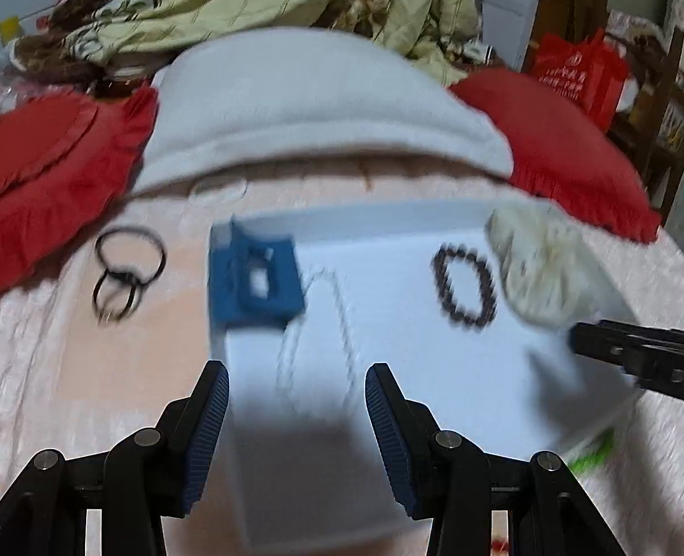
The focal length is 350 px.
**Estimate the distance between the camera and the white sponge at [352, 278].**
Not in frame

**Locate the shallow white tray with one point.**
[415, 367]

